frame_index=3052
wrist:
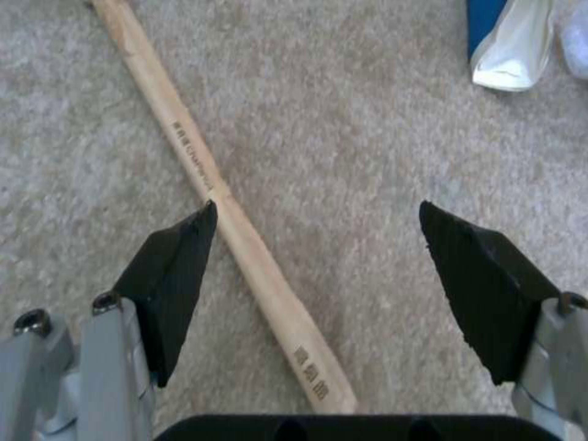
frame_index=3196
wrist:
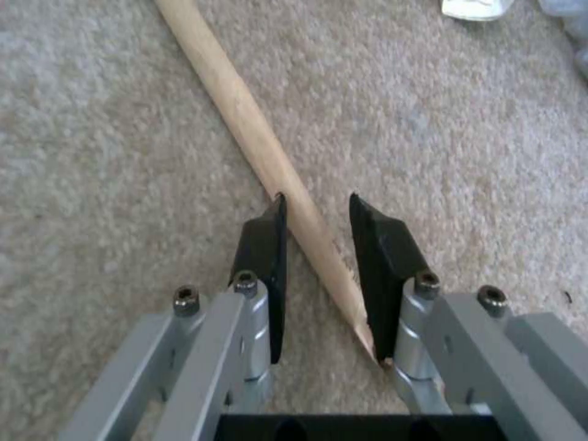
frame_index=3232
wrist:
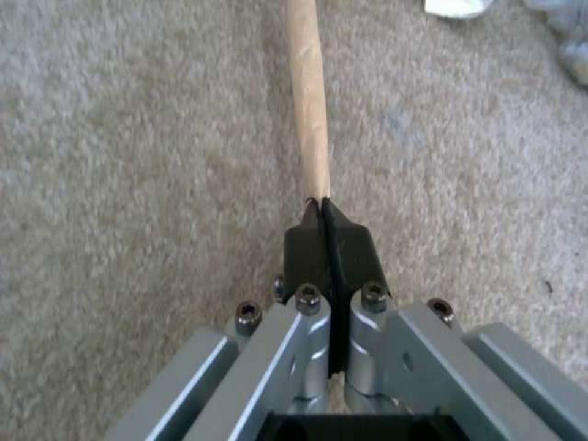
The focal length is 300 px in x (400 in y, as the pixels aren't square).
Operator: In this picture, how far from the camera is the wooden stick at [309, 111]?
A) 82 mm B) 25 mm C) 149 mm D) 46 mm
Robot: C
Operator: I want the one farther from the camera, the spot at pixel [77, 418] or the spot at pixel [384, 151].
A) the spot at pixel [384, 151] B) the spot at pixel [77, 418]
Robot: A
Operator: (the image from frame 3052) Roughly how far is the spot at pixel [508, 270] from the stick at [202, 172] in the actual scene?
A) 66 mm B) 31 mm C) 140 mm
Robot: C
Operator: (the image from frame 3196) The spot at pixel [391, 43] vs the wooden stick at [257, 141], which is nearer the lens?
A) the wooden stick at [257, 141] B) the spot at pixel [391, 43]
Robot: A
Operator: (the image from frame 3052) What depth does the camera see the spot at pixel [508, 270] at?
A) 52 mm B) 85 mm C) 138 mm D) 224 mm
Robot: B
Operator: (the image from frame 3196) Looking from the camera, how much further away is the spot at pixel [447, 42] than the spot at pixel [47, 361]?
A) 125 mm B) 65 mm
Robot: A
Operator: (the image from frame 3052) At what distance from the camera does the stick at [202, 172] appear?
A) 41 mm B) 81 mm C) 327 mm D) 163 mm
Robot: D
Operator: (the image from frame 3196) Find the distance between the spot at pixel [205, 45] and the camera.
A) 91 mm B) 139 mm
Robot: B
